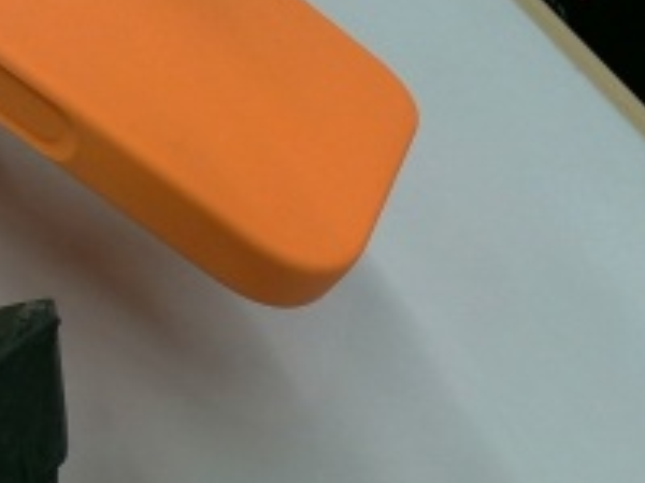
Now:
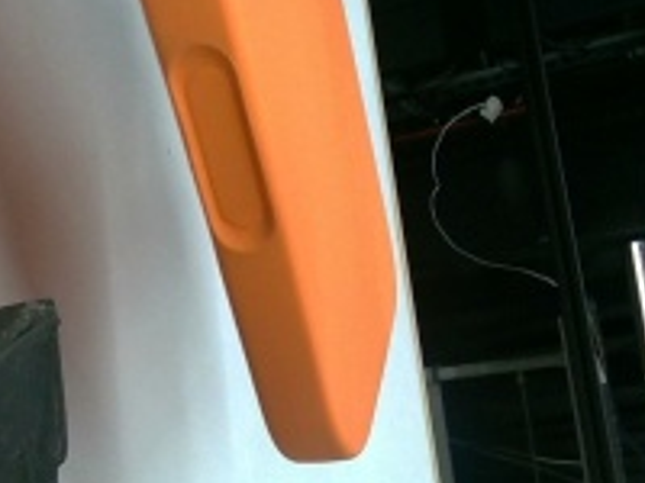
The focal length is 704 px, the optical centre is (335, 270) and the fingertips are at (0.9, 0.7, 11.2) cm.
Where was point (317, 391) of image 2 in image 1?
[237, 239]
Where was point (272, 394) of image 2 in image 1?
[203, 260]
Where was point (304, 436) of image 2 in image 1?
[252, 278]
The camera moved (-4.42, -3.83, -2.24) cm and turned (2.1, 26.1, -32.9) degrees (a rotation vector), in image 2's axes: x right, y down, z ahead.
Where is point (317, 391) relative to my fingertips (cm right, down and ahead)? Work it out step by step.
Same point in image 1: (237, 239)
Lens distortion: small
Corrected for the turn = (237, 239) rotated by (-2.1, -26.1, 32.9) degrees = (-84, 102)
Shift in x = -84 − 317 = -401 px
Pixels from centre = -84 − 335 = -419 px
Depth = (focal length × move right − pixels from centre × move ahead) / shift = (704 × (-4.42) − (-419) × (-2.24)) / (-401) = (-3111.68 − 938.56) / (-401) = -4050.24 / (-401) = 10.1 cm
Right of the camera = (x − centre x) × depth / focal length = (317 − 335) × 10.1 / 704 = -0.3 cm
Down from the camera = (y − centre y) × depth / focal length = (391 − 270) × 10.1 / 704 = 1.7 cm
Offset = (right, down, depth) − fingertips = (-0.3, 1.7, 10.1) − (0.9, 0.7, 11.2) = (-1.2, 1.0, -1.1) cm
Would closing now pinch that exact spot? yes
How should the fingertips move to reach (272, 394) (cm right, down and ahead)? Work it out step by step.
Same point in image 1: (203, 260)
Lens distortion: small
Corrected for the turn = (203, 260) rotated by (-2.1, -26.1, 32.9) degrees = (-140, 97)
Shift in x = -140 − 272 = -412 px
Pixels from centre = -140 − 335 = -475 px
Depth = (focal length × move right − pixels from centre × move ahead) / shift = (704 × (-4.42) − (-475) × (-2.24)) / (-412) = (-3111.68 − 1064) / (-412) = -4175.68 / (-412) = 10.1 cm
Right of the camera = (x − centre x) × depth / focal length = (272 − 335) × 10.1 / 704 = -0.9 cm
Down from the camera = (y − centre y) × depth / focal length = (394 − 270) × 10.1 / 704 = 1.8 cm
Offset = (right, down, depth) − fingertips = (-0.9, 1.8, 10.1) − (0.9, 0.7, 11.2) = (-1.8, 1.1, -1.1) cm
Would closing now pinch that exact spot? yes
